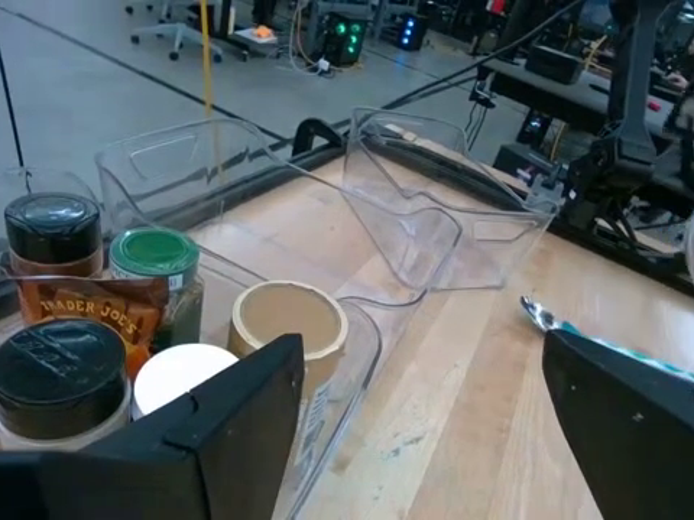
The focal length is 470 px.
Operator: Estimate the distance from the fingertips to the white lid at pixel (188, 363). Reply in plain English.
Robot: Straight-line range from the fingertips to the white lid at pixel (188, 363): 12.6 centimeters.
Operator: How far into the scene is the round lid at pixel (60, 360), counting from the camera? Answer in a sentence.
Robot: The estimated depth of the round lid at pixel (60, 360) from the camera is 17.8 centimeters.
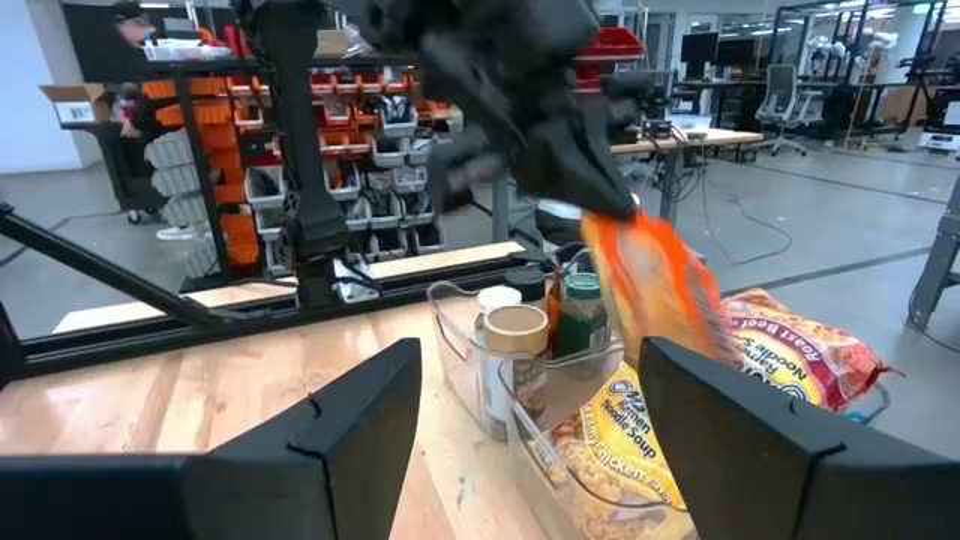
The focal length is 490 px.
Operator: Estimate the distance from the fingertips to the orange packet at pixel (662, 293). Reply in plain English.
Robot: Straight-line range from the fingertips to the orange packet at pixel (662, 293): 19.6 centimeters.
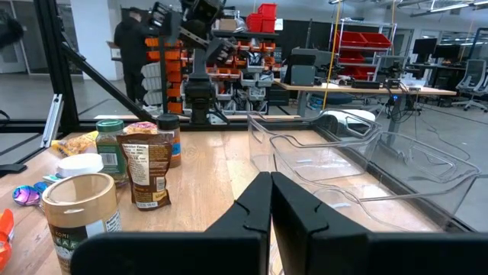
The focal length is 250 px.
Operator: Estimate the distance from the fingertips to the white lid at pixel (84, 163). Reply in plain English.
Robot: Straight-line range from the fingertips to the white lid at pixel (84, 163): 27.0 centimeters.
